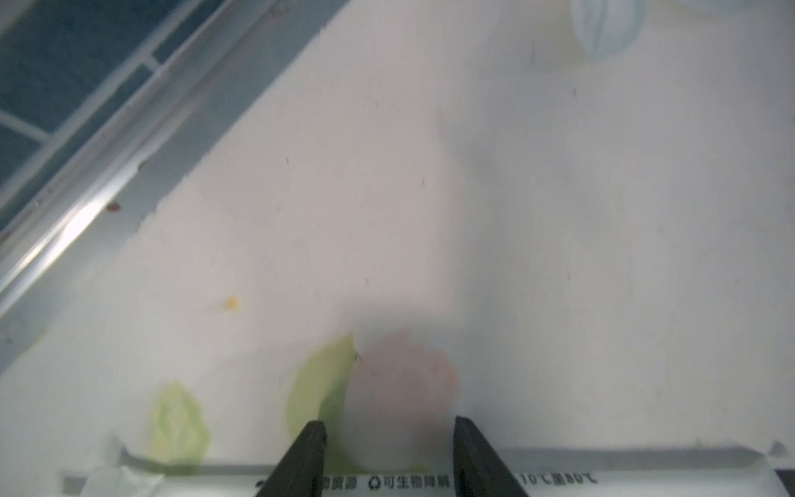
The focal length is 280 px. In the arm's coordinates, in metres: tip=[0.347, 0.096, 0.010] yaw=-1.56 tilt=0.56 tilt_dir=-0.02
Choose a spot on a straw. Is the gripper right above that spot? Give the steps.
Straw: pixel (602, 478)
Spot straight below the gripper: (388, 420)
Error right in the image ≈ 0.074 m
Error up in the image ≈ -0.018 m
Image right, in the arm's axes = (cos(yaw), sin(yaw)) = (cos(-1.56), sin(-1.56)) = (0.011, -1.000)
Image up, in the arm's axes = (-sin(yaw), cos(yaw)) = (1.000, 0.011)
Move = error right × image right + error up × image up = 0.074 × (0.011, -1.000) + (-0.018) × (1.000, 0.011) = (-0.017, -0.074) m
Target = tip + move = (0.347, 0.096) + (-0.017, -0.074) = (0.330, 0.022) m
Distance to move = √((-0.017)² + (-0.074)²) = 0.076 m
Lined up (within 0.02 m)? 0.076 ≥ 0.02, so no
